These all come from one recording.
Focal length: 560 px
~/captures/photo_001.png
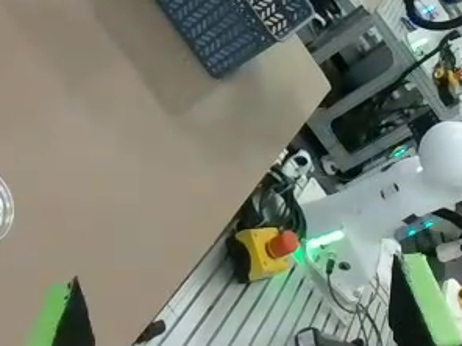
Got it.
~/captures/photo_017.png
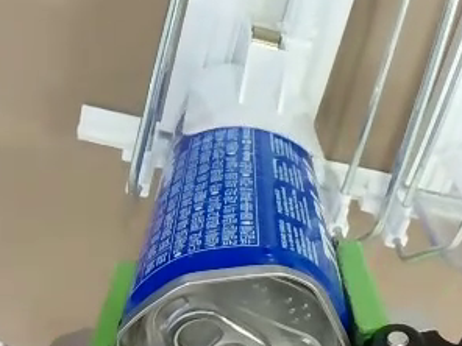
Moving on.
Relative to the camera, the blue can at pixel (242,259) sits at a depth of 11.4 cm.
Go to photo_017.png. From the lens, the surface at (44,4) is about 22.6 cm away.
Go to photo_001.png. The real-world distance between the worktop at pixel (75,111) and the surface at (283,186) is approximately 55.3 cm.
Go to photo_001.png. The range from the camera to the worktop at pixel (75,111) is 61.3 cm.
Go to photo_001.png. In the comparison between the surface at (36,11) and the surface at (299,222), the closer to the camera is the surface at (36,11).
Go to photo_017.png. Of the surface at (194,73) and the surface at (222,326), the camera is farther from the surface at (194,73).
